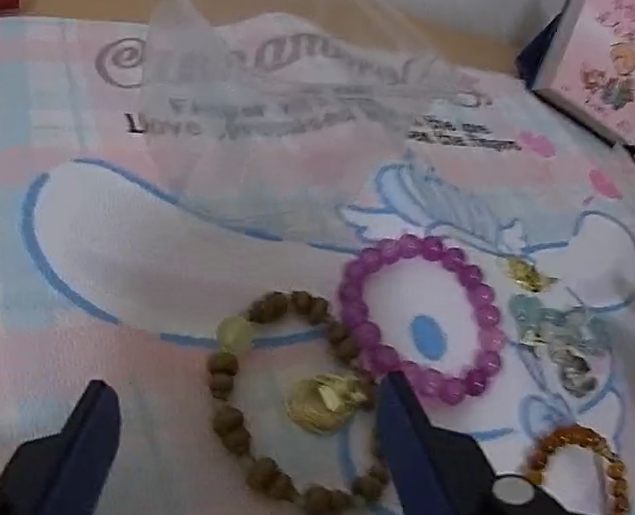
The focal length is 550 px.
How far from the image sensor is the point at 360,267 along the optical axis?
0.676 ft

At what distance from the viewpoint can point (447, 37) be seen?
0.461 metres

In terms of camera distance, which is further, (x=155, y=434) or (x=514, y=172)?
(x=514, y=172)

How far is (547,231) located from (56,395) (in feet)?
0.885

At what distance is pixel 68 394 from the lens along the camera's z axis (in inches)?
5.30

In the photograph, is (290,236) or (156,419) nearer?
(156,419)

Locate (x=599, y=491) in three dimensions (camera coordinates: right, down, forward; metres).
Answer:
(0.115, 0.092, 0.182)

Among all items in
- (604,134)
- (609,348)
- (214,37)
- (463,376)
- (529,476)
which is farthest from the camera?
(604,134)

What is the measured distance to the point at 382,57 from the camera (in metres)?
0.202

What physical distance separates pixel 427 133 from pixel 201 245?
0.174 metres

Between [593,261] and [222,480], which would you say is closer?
[222,480]

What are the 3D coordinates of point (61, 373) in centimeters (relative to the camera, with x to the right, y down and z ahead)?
(-7.1, 3.3, 13.7)

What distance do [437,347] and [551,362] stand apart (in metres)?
0.065

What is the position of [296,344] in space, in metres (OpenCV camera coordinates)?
(-0.007, 0.029, 0.179)

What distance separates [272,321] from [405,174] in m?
0.107

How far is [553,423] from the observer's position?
0.195m

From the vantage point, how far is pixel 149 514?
12.4 cm

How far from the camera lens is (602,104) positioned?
0.411m

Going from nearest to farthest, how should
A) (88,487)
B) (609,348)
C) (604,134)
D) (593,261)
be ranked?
(88,487), (609,348), (593,261), (604,134)

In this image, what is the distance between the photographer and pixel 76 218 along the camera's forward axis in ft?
0.565

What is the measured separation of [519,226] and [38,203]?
0.786ft

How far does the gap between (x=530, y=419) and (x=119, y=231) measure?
0.167 meters

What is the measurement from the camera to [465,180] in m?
0.293
